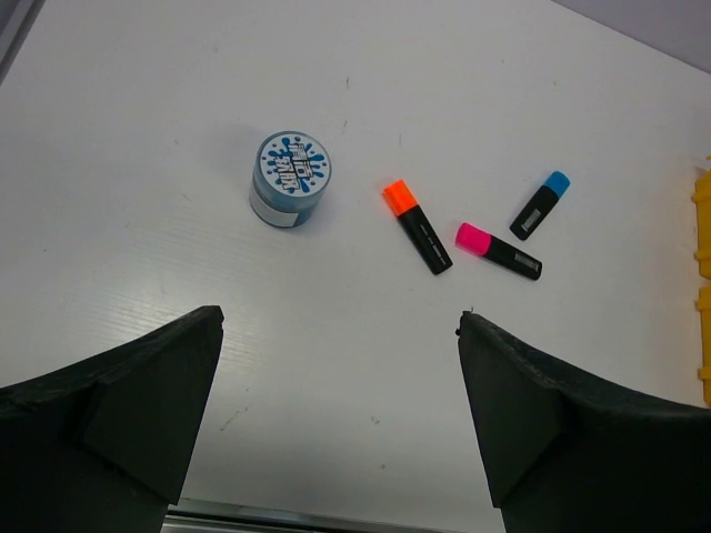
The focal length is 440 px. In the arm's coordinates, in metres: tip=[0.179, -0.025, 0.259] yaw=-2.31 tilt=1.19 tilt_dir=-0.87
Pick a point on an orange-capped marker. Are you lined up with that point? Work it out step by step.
Orange-capped marker: at (401, 200)
Spot straight below the gripper: (259, 367)
Gap right in the picture ≈ 0.127 m
Gap up in the picture ≈ 0.169 m
Picture right, in the arm's axes = (cos(yaw), sin(yaw)) = (cos(-2.31), sin(-2.31)) = (-0.674, -0.739)
Picture up, in the arm's axes = (-sin(yaw), cos(yaw)) = (0.739, -0.674)
Move = gap right × picture right + gap up × picture up = 0.127 × (-0.674, -0.739) + 0.169 × (0.739, -0.674) = (0.039, -0.208) m
Goal = tip + move = (0.179, -0.025) + (0.039, -0.208) = (0.218, -0.233) m
Distance to move = √(0.039² + (-0.208)²) = 0.212 m
Lined up (within 0.02 m)? 0.212 ≥ 0.02, so no
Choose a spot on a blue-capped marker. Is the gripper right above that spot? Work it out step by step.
Blue-capped marker: at (547, 197)
Spot straight below the gripper: (259, 367)
Gap right in the picture ≈ 0.312 m
Gap up in the picture ≈ 0.203 m
Picture right, in the arm's axes = (cos(yaw), sin(yaw)) = (cos(-2.31), sin(-2.31)) = (-0.674, -0.739)
Picture up, in the arm's axes = (-sin(yaw), cos(yaw)) = (0.739, -0.674)
Move = gap right × picture right + gap up × picture up = 0.312 × (-0.674, -0.739) + 0.203 × (0.739, -0.674) = (-0.060, -0.367) m
Goal = tip + move = (0.179, -0.025) + (-0.060, -0.367) = (0.119, -0.392) m
Distance to move = √((-0.060)² + (-0.367)²) = 0.372 m
Lined up (within 0.02 m)? 0.372 ≥ 0.02, so no
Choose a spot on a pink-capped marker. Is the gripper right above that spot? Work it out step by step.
Pink-capped marker: at (472, 239)
Spot straight below the gripper: (259, 367)
Gap right in the picture ≈ 0.208 m
Gap up in the picture ≈ 0.137 m
Picture right, in the arm's axes = (cos(yaw), sin(yaw)) = (cos(-2.31), sin(-2.31)) = (-0.674, -0.739)
Picture up, in the arm's axes = (-sin(yaw), cos(yaw)) = (0.739, -0.674)
Move = gap right × picture right + gap up × picture up = 0.208 × (-0.674, -0.739) + 0.137 × (0.739, -0.674) = (-0.039, -0.246) m
Goal = tip + move = (0.179, -0.025) + (-0.039, -0.246) = (0.140, -0.271) m
Distance to move = √((-0.039)² + (-0.246)²) = 0.249 m
Lined up (within 0.02 m)? 0.249 ≥ 0.02, so no
